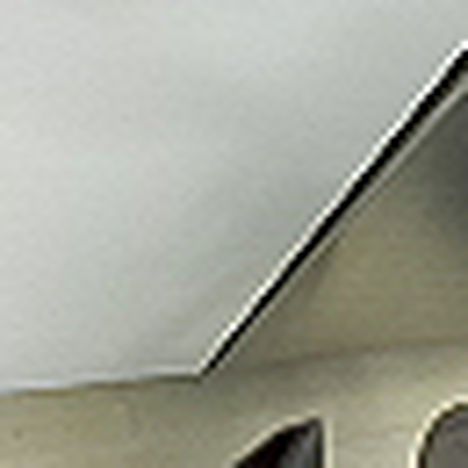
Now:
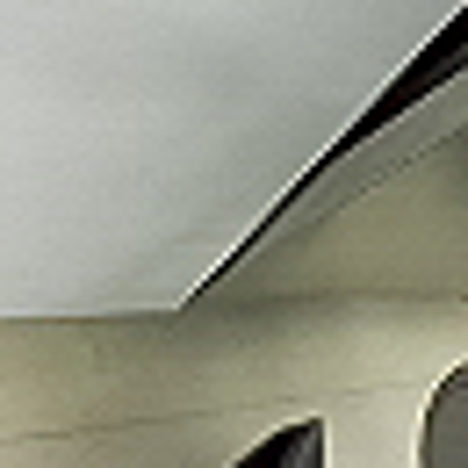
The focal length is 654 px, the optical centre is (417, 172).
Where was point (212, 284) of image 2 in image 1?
[230, 349]
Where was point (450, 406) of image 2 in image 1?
[438, 451]
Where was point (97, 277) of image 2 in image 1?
[127, 346]
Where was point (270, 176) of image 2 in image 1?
[273, 249]
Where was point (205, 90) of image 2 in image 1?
[210, 180]
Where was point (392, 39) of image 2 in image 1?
[369, 123]
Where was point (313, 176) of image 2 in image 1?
[314, 241]
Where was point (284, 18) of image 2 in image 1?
[273, 116]
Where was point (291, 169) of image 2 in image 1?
[294, 237]
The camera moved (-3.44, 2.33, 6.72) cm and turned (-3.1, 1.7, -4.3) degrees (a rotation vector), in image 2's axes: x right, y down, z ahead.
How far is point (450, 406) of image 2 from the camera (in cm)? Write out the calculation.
In image 1: (438, 451)
Lens distortion: small
With the camera's turn undone = (438, 451) rotated by (3.1, -1.7, 4.3) degrees = (399, 410)
Parallax in x = 399 - 450 = -51 px
Pixels from centre = 399 - 417 = -18 px
Depth = (focal length * move right - pixels from centre * move ahead) / parallax = (654 * (-3.44) - (-18) * 6.72) / (-51) = (-2249.76 - (-120.96)) / (-51) = -2128.8 / (-51) = 41.7 cm
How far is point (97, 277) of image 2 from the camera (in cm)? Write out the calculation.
In image 1: (127, 346)
Lens distortion: small
With the camera's turn undone = (127, 346) rotated by (3.1, -1.7, 4.3) degrees = (96, 288)
Parallax in y = 288 - 277 = 11 px
Pixels from centre = 288 - 172 = 116 px
Depth = (focal length * move down - pixels from centre * move ahead) / parallax = (654 * 2.33 - 116 * 6.72) / 11 = (1523.82 - 779.52) / 11 = 744.3 / 11 = 67.7 cm
